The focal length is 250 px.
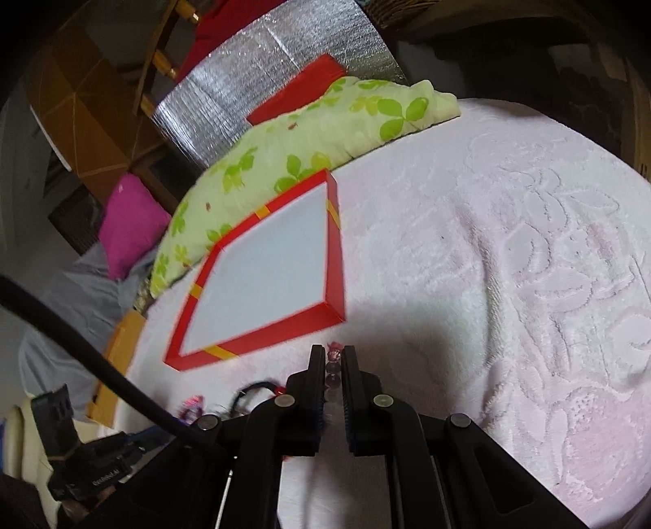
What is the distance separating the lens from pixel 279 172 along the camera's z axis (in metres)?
0.42

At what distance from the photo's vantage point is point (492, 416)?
9.8 cm

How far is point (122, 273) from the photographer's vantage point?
0.74m

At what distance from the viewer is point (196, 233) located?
0.51 meters

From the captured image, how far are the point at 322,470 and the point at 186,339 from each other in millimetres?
287

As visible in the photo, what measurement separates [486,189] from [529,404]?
0.20 metres

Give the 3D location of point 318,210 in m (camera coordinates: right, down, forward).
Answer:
(-0.015, -0.103, 0.327)

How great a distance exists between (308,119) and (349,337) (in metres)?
0.41

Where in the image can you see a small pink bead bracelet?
(334, 358)

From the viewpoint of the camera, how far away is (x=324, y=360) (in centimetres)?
11.2

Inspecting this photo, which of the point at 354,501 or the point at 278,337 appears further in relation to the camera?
the point at 278,337

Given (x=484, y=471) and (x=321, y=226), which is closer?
(x=484, y=471)

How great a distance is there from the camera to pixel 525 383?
0.10 meters

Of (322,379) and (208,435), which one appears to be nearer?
(208,435)

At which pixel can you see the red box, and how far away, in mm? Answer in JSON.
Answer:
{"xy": [260, 337], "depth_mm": 211}

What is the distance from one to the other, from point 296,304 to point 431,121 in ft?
1.25

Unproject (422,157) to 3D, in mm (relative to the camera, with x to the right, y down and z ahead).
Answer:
(128, -179, 298)

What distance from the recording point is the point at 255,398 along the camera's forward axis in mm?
193

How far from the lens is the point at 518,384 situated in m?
0.10
